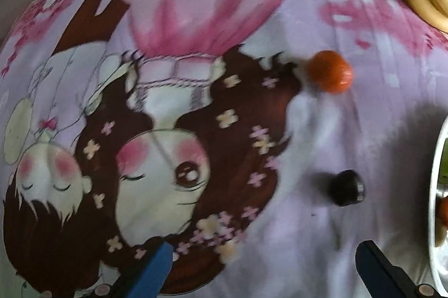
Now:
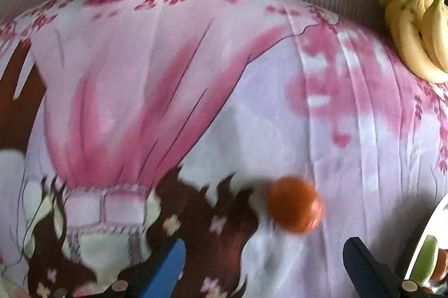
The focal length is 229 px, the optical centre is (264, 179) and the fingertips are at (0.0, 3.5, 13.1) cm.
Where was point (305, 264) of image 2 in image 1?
[343, 130]
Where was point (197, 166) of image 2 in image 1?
[254, 45]
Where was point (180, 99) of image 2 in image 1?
[241, 9]
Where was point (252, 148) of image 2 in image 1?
[295, 38]
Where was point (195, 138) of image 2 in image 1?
[252, 30]
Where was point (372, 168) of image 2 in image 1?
[391, 70]
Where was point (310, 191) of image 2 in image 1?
[342, 61]
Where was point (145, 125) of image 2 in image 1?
[215, 22]
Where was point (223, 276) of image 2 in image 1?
[272, 125]
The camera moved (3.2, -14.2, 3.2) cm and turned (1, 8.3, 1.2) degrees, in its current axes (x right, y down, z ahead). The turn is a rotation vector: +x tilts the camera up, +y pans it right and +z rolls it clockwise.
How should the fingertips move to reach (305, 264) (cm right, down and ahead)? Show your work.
In image 1: (343, 130)
Lens distortion: too large to triangulate
Depth by eye ≈ 16.9 cm
Right of the camera ≈ 3.2 cm
Down from the camera ≈ 6.6 cm
Offset = (right, down, depth) - fingertips = (3.2, 6.6, 16.9) - (0.0, 3.5, 13.1) = (3.2, 3.1, 3.8) cm
Is that point where the fingertips would close? no
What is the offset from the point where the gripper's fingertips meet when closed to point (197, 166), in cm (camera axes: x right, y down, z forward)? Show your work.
In image 1: (254, 45)
Lens distortion: too large to triangulate
Depth by eye ≈ 15.5 cm
Right of the camera = (x - centre x) × depth / focal length = (197 - 264) × 15.5 / 229 = -4.5 cm
Down from the camera = (y - centre y) × depth / focal length = (166 - 179) × 15.5 / 229 = -0.9 cm
Offset = (right, down, depth) - fingertips = (-4.5, -0.9, 15.5) - (0.0, 3.5, 13.1) = (-4.5, -4.4, 2.4) cm
Is that point where the fingertips would close? no
